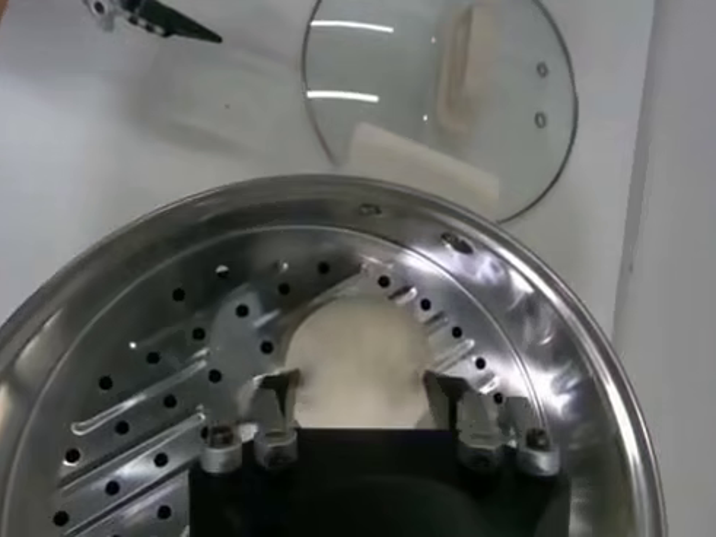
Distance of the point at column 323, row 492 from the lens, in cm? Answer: about 13.0 cm
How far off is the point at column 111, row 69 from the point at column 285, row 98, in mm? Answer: about 146 mm
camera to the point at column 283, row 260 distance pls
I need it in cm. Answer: about 24.7 cm
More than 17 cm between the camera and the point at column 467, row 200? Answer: yep
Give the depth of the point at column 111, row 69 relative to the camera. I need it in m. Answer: about 0.391 m
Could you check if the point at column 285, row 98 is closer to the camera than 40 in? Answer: yep
